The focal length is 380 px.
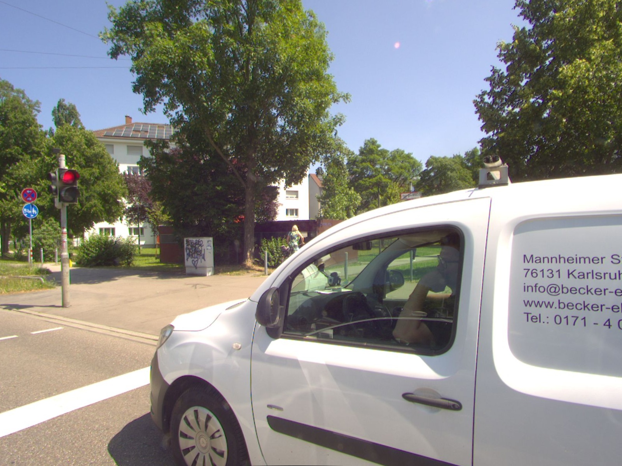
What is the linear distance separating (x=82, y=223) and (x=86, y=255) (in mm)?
12864

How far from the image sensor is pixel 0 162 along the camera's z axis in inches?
1237

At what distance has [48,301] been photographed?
905cm

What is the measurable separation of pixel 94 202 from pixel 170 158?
15191mm

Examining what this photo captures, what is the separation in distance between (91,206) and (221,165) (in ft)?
57.4

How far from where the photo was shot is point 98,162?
29.1m

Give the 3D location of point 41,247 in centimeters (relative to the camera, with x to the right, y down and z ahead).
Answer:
(-1802, 96, 2462)

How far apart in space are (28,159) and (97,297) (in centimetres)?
3075

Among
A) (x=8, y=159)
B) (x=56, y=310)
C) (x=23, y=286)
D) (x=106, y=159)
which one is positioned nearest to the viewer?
(x=56, y=310)

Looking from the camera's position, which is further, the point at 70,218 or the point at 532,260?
the point at 70,218

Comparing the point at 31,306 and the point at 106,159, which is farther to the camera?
the point at 106,159

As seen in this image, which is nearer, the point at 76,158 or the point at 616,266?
the point at 616,266

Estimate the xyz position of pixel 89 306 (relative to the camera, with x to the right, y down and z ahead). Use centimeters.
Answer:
(-498, 160, 831)

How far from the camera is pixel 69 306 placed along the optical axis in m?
8.36

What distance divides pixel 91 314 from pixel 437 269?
786cm

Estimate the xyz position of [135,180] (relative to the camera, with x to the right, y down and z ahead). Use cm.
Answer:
(-1722, -497, 3668)

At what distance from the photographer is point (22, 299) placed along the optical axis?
30.5 feet

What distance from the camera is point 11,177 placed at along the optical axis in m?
31.6

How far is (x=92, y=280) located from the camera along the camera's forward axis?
504 inches

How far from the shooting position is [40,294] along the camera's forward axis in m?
9.92

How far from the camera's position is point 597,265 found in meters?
1.43

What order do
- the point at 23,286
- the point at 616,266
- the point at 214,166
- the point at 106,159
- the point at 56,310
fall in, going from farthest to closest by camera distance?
1. the point at 106,159
2. the point at 214,166
3. the point at 23,286
4. the point at 56,310
5. the point at 616,266

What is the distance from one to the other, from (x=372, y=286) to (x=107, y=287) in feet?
33.5
